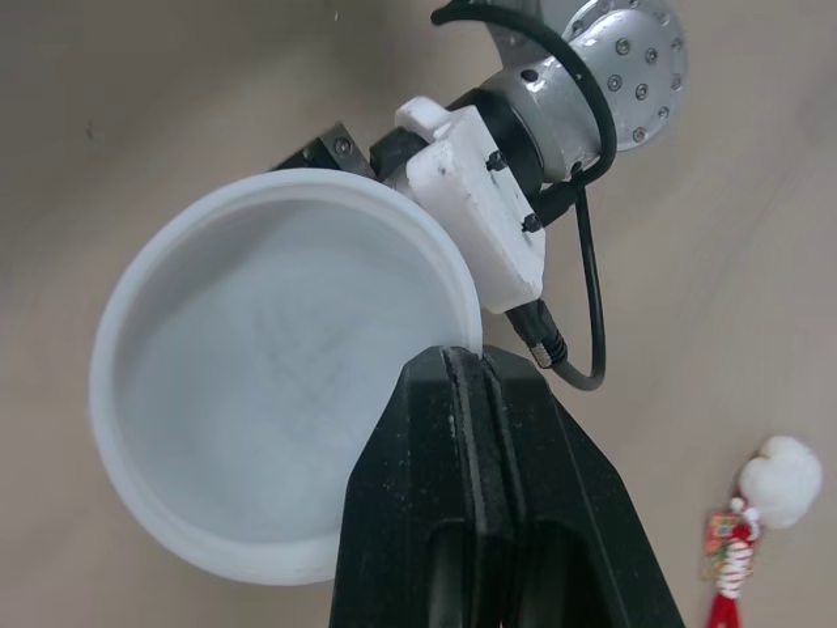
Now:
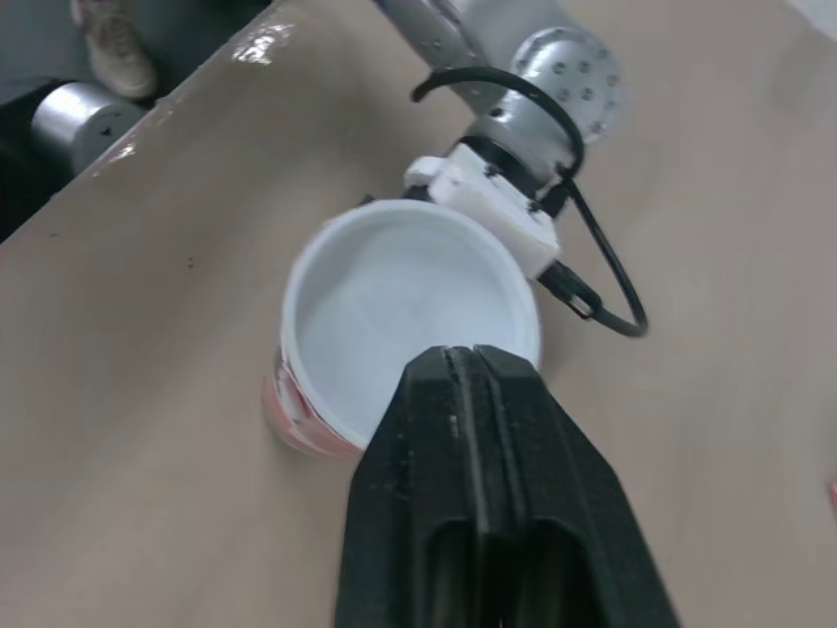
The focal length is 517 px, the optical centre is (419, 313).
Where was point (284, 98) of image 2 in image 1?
out of view
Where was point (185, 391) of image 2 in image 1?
[63, 291]
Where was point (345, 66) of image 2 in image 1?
out of view
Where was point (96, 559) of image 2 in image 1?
out of view
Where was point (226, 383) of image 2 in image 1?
hidden
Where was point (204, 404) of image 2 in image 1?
[86, 311]
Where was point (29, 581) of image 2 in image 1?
out of view
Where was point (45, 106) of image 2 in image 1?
out of view
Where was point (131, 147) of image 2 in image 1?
out of view
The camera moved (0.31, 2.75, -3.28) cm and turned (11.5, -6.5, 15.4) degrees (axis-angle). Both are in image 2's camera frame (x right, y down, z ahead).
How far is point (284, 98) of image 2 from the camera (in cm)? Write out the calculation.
In image 1: out of view, so can't triangulate
Estimated depth ≈ 29.1 cm
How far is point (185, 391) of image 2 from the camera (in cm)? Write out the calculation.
In image 1: (63, 291)
Lens distortion: small
With the camera's turn undone = (63, 291) rotated by (-11.5, 6.5, -15.4) degrees = (154, 477)
Parallax in y = 477 - 391 = 86 px
Pixels from centre = 477 - 313 = 164 px
Depth = (focal length × move down - pixels from centre × move ahead) / parallax = (517 × 2.75 - 164 × (-3.28)) / 86 = (1421.75 - (-537.92)) / 86 = 1959.67 / 86 = 22.8 cm
